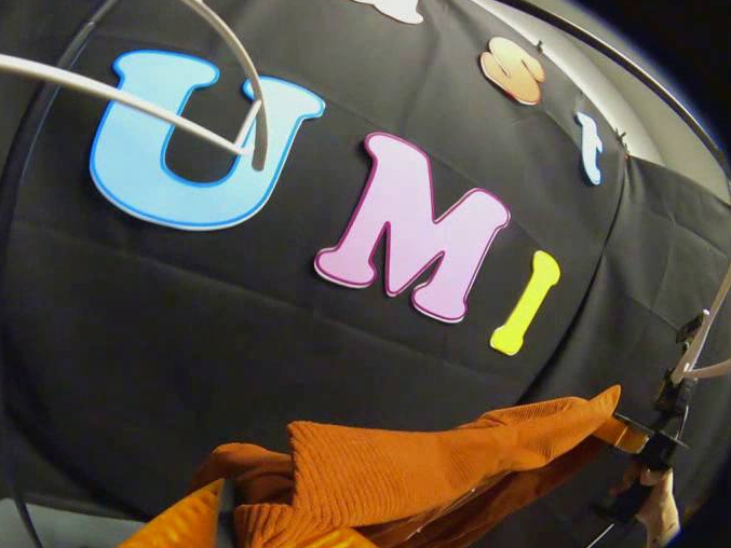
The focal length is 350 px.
Give me the range from the camera to the spot at pixel (113, 338). (Unit: cm)
Answer:
It's roughly 40.9 centimetres from the lens.
Find the depth of the black booth wall @ (159, 338). (Unit: cm)
Answer:
Roughly 44.1 centimetres from the viewpoint.
I want the one farther from the camera, the spot at pixel (120, 108) or the spot at pixel (242, 329).
Answer:
The more distant is the spot at pixel (242, 329).
Which one is closer up, the spot at pixel (339, 132) or the spot at pixel (231, 129)?
Answer:
The spot at pixel (231, 129) is closest.
